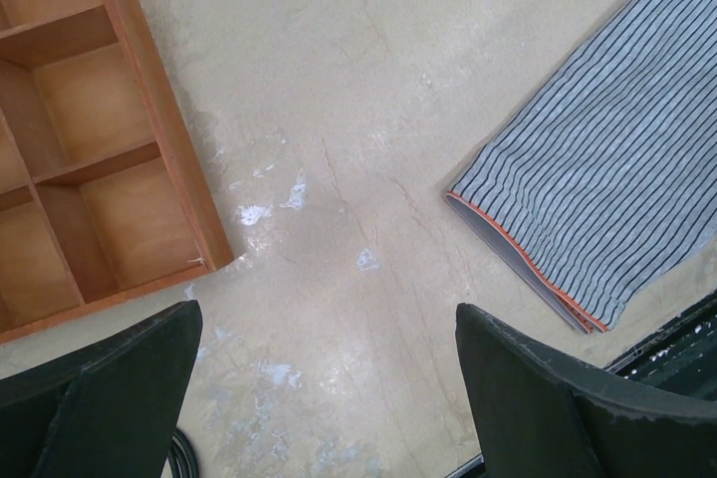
- how much further does the gripper need to advance to be level with the striped cloth near (x=619, y=169)
(Unit: centimetres) Number only.
= 17.0
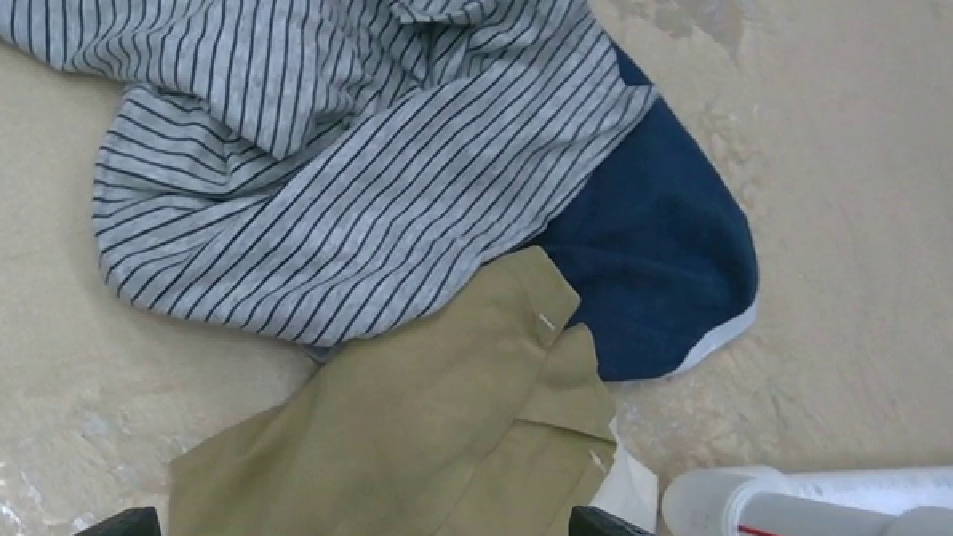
- how much further does the gripper need to advance to be level with the navy garment near (x=646, y=242)
(Unit: centimetres) Number only.
= 15.4
